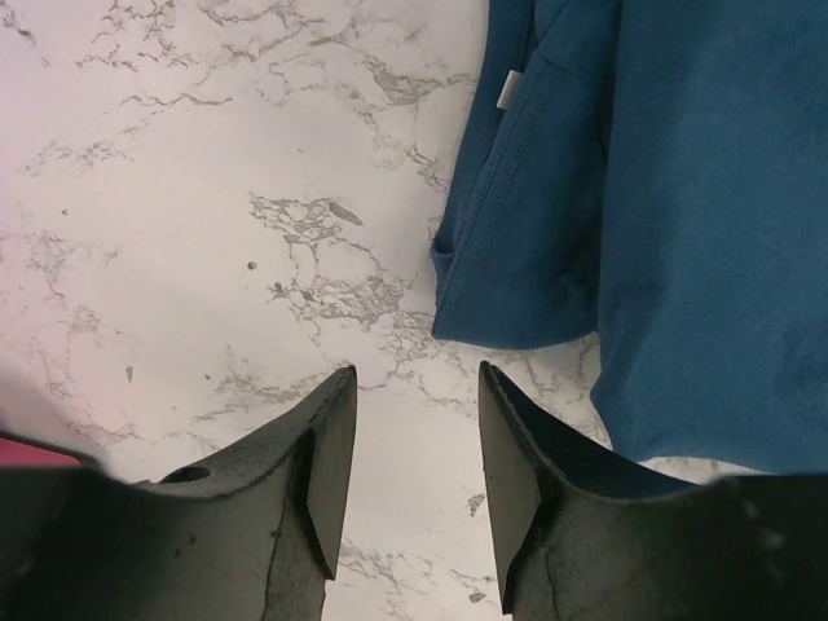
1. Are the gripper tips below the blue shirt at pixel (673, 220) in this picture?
Yes.
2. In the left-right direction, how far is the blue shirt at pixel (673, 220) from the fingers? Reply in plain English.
Just about 7.1 cm to the right.
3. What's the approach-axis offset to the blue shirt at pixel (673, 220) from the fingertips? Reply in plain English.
Roughly 2.7 cm.
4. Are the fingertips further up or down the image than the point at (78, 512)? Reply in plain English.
The fingertips are further up in the image.
